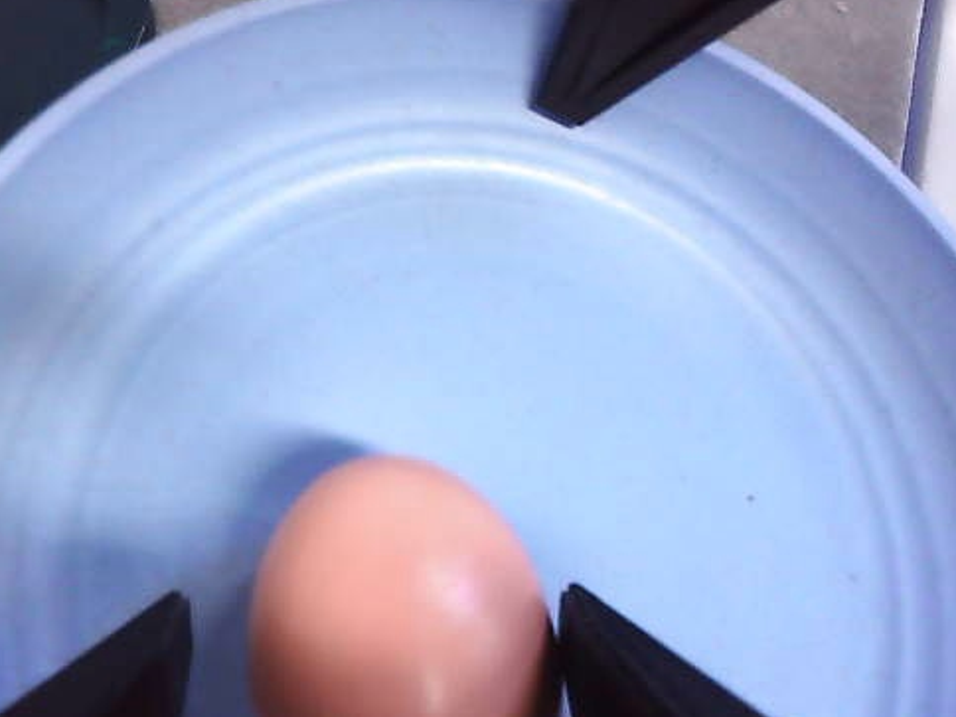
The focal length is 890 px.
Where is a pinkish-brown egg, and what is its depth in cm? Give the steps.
Pixel: (405, 684)
Edge pixels: (251, 663), (550, 663)
Apparent size = 550 - 251 = 299 px
Real size ≈ 4.0 cm
Distance from the camera = focal length · real size / apparent size = 890 · 4.0 / 299 = 11.9 cm
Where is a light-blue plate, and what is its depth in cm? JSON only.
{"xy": [295, 243], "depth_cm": 17.7}
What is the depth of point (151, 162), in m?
0.162
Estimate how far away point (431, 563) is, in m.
0.118
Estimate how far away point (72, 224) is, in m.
0.156
